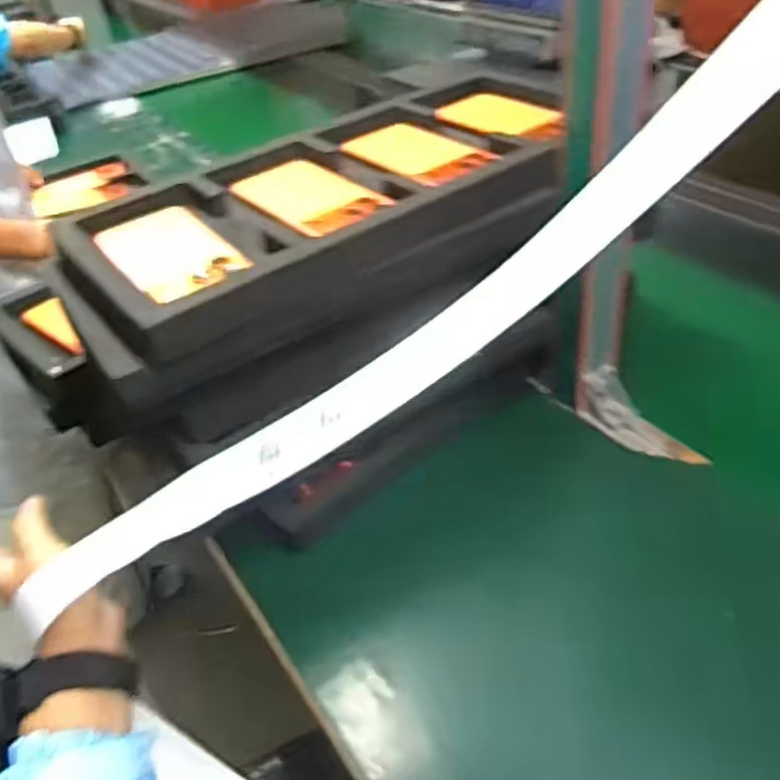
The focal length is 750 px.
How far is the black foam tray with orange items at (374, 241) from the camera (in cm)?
63.2
